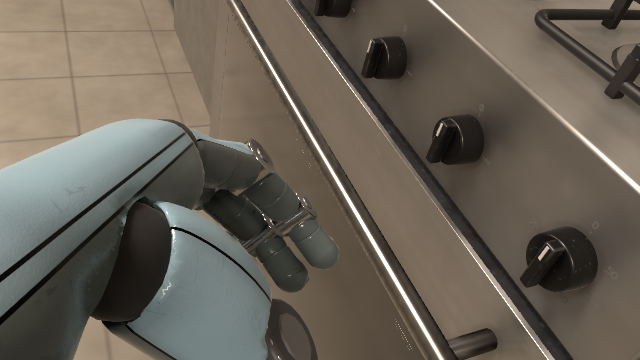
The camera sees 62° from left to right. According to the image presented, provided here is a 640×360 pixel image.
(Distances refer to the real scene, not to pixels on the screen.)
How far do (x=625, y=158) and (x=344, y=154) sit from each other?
0.33 m

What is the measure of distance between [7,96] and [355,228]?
4.938 ft

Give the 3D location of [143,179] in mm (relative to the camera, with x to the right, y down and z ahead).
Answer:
(-38, 0, 112)

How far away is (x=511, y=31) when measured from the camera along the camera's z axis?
0.44m

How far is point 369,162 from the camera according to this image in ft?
1.84

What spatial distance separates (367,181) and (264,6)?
370 mm

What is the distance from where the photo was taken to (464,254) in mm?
436

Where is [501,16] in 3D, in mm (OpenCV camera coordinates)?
(158, -143, 461)

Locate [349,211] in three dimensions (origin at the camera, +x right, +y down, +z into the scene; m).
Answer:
(0.027, 0.029, 0.486)

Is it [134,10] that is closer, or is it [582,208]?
[582,208]

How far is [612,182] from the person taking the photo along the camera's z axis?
1.053 feet

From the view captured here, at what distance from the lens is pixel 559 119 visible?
1.152ft

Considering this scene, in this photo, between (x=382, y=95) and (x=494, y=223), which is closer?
(x=494, y=223)

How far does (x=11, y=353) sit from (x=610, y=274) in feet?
1.14

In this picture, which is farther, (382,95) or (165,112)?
(165,112)

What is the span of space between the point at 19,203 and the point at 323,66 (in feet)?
1.89

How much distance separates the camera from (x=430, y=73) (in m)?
0.47

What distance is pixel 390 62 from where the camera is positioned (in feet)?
1.62

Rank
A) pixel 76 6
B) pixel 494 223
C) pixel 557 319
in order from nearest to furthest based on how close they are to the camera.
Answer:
pixel 557 319 → pixel 494 223 → pixel 76 6

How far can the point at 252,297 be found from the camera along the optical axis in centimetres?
11.7

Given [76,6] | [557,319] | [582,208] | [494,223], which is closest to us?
[582,208]

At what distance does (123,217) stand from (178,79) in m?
1.82

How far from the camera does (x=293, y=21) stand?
70.0 cm
